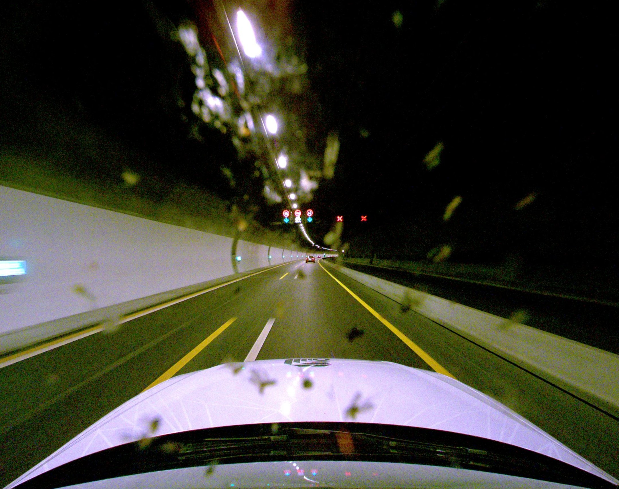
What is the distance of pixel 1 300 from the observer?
18.4 feet

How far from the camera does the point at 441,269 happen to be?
21.4 metres

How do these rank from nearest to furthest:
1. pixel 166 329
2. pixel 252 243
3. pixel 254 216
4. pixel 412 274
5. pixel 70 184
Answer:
pixel 166 329
pixel 70 184
pixel 412 274
pixel 254 216
pixel 252 243

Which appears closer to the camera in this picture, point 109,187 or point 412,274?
point 109,187

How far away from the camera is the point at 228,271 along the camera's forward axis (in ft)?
71.2

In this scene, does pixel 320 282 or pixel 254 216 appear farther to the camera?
pixel 254 216

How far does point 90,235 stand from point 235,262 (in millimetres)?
16292

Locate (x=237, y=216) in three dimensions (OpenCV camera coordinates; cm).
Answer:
(-558, -208, 2129)

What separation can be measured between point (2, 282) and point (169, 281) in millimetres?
6909

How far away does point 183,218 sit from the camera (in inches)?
532

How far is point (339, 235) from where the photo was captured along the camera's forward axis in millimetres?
72918

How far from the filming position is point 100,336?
17.5 ft

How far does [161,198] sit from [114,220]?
2.37 metres

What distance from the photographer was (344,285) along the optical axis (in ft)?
44.0

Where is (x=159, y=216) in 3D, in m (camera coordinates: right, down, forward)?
(-6.32, -1.17, 11.52)

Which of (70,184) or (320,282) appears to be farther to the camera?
(320,282)

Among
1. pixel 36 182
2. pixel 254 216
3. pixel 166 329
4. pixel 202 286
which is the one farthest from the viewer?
pixel 254 216

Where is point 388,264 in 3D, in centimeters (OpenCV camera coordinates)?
(999, 254, 3555)

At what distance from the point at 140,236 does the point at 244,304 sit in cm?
543

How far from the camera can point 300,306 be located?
807 cm

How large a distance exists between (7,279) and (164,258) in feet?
22.1

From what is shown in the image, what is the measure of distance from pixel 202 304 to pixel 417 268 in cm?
2172

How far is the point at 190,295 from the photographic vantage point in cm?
1071
